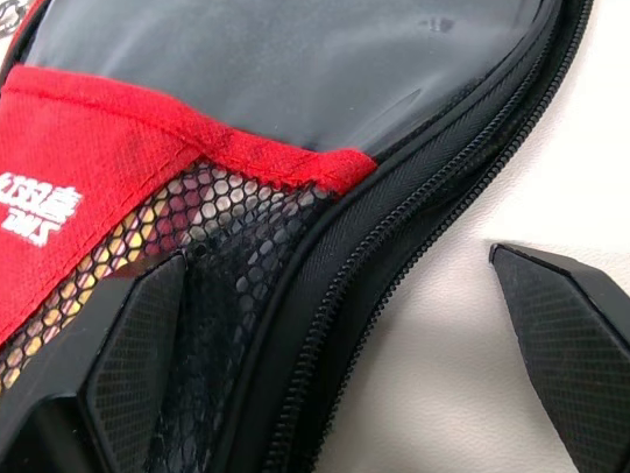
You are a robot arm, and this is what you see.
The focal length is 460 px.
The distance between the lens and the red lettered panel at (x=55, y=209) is 0.11 meters.
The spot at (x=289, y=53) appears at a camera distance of 0.12 meters.
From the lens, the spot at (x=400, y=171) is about 0.10 meters away.
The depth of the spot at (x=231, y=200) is 0.10 meters.
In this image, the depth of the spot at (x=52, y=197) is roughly 0.11 meters.
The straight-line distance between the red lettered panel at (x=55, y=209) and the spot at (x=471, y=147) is 0.10 meters.
